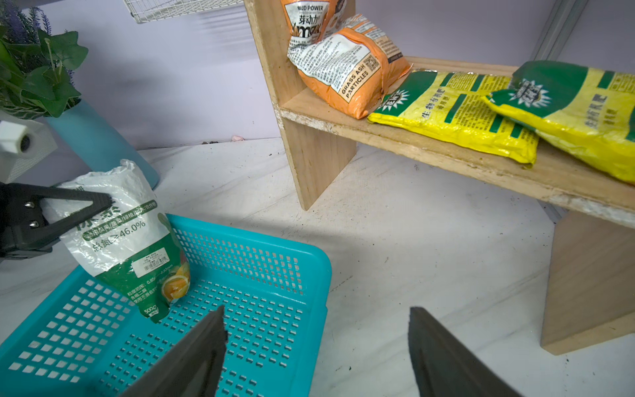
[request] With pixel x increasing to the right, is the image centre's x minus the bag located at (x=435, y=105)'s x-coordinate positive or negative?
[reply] negative
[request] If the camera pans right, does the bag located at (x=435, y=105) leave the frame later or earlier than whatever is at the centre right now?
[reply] later
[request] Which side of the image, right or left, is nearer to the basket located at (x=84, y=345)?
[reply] left
